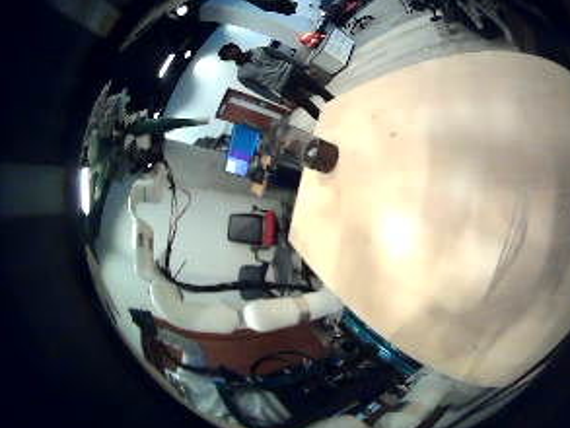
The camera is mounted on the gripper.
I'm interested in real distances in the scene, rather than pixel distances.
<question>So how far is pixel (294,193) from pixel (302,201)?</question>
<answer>Close to 1.810 m.</answer>
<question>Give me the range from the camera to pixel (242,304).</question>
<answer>1.817 m or so.</answer>
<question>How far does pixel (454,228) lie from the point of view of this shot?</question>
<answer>Maybe 0.133 m.</answer>
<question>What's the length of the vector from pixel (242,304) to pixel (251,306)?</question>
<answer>About 1.742 m, straight-line.</answer>
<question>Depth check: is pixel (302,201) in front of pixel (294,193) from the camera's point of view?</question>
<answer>Yep</answer>
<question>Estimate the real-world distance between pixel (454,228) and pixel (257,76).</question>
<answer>I'd say 1.775 m.</answer>
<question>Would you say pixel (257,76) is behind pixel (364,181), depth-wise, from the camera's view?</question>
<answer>Yep</answer>
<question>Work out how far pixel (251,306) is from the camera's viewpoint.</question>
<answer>The depth is 0.409 m.</answer>
